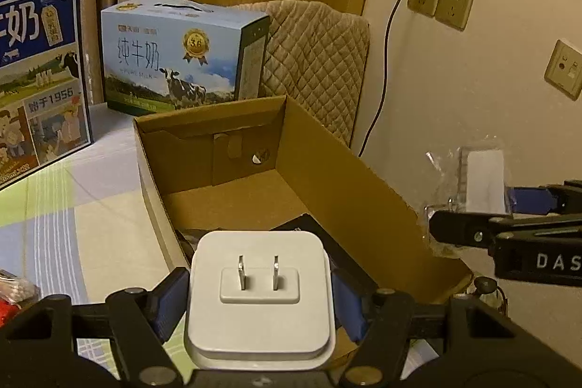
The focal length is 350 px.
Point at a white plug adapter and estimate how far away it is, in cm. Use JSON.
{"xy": [258, 292], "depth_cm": 11.8}
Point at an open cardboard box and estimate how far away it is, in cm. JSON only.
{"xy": [332, 168], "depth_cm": 42.3}
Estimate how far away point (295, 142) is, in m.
0.485
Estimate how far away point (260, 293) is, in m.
0.118
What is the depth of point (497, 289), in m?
0.570
